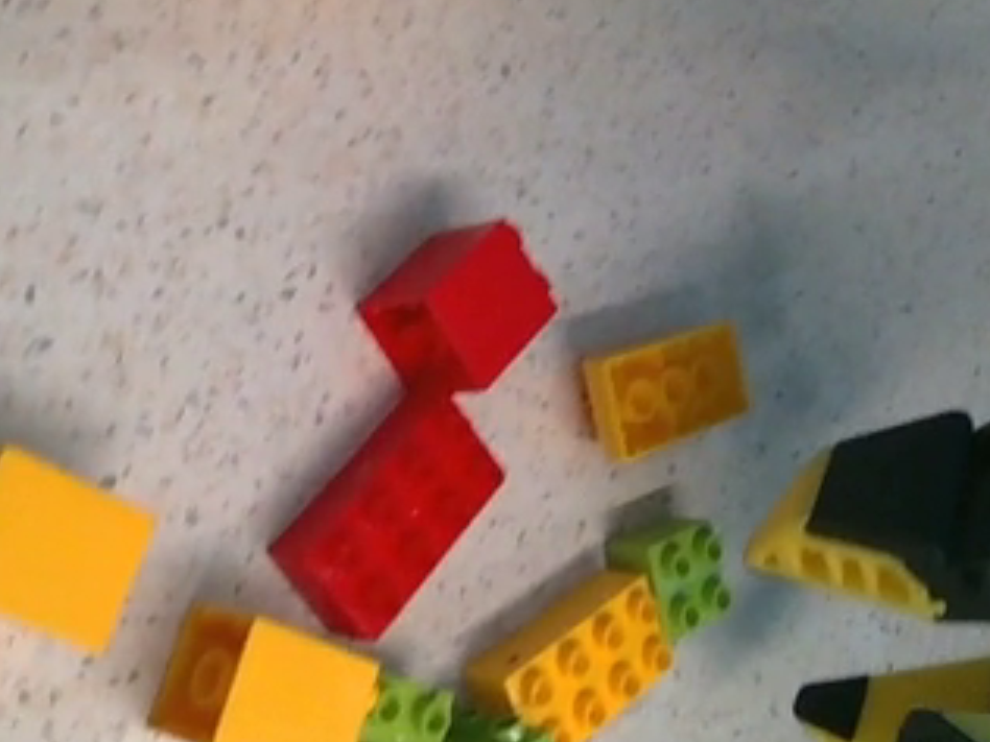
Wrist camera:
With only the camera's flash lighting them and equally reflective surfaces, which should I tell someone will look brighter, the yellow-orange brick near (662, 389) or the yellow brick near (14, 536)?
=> the yellow brick
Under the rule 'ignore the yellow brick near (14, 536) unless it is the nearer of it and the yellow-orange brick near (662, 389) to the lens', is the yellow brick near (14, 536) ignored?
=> no
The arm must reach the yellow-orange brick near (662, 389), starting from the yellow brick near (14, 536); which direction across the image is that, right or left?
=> right
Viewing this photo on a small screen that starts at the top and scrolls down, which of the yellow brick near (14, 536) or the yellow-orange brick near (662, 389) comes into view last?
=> the yellow brick
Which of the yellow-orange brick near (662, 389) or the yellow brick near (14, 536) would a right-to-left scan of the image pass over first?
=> the yellow-orange brick
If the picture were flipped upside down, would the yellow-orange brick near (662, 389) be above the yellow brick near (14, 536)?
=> no
